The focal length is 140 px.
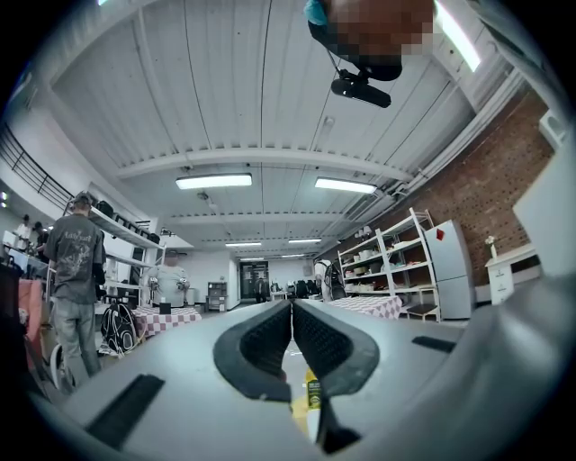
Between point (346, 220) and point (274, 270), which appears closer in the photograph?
point (346, 220)

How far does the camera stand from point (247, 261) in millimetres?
5385

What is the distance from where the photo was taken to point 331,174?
7.922 feet

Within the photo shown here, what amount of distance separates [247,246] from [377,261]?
14.152 ft

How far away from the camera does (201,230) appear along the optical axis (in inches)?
152.78

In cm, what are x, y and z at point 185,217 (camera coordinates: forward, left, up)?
(315.7, 284.9, 39.8)

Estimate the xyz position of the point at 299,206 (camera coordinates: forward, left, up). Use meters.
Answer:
(3.446, -0.230, 0.654)

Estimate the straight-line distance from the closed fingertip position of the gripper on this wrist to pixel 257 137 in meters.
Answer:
2.06

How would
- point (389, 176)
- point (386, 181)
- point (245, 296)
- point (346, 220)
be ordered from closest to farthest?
point (389, 176) < point (386, 181) < point (346, 220) < point (245, 296)

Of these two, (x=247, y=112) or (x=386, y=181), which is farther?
(x=386, y=181)

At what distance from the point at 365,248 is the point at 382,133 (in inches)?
118.99

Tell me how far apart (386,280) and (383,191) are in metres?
2.28

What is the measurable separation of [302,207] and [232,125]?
2.47 metres

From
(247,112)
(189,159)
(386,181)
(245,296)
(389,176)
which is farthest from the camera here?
(245,296)

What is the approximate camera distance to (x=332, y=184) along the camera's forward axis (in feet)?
6.93

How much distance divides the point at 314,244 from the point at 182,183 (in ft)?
15.59

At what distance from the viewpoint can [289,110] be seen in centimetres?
129.2

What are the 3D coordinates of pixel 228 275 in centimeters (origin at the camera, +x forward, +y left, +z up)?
(483.6, 239.9, -170.3)

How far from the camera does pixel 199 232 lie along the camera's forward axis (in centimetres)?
402.3

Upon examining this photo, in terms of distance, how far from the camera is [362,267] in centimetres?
350.8

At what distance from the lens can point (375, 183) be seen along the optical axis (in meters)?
2.53

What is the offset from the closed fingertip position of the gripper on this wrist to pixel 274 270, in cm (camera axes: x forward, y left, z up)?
(533.1, 67.7, -154.0)

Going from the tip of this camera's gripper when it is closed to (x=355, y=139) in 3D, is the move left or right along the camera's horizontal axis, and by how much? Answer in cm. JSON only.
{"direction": "right", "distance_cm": 96.5}

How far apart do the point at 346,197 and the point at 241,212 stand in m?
2.71

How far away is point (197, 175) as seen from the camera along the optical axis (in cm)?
201.3

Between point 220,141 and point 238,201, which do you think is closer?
point 220,141

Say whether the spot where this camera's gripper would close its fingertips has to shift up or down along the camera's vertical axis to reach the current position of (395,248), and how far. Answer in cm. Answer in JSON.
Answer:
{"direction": "down", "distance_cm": 30.1}
